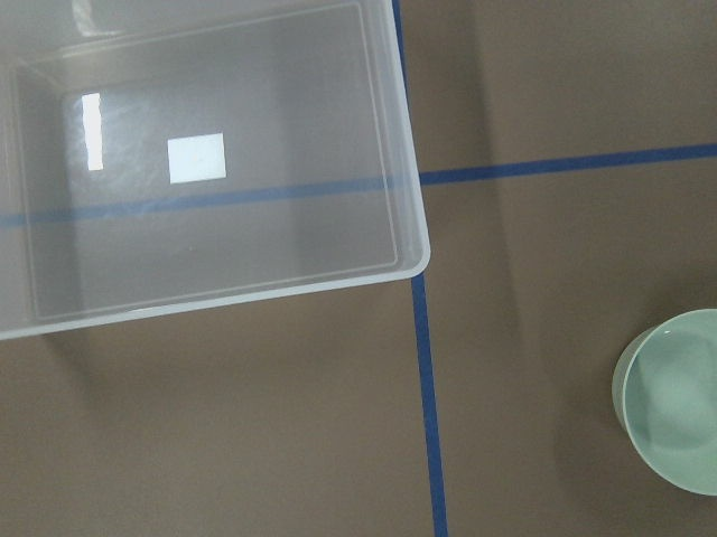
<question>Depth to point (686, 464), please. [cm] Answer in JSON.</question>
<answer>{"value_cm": 37}</answer>
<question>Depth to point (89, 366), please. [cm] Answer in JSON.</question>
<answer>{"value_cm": 41}</answer>
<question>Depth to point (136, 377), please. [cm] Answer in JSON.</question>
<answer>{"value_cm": 40}</answer>
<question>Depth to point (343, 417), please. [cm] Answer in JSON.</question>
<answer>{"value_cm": 39}</answer>
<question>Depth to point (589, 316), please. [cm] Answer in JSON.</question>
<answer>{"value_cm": 39}</answer>
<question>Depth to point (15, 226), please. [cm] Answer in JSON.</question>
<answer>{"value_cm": 40}</answer>
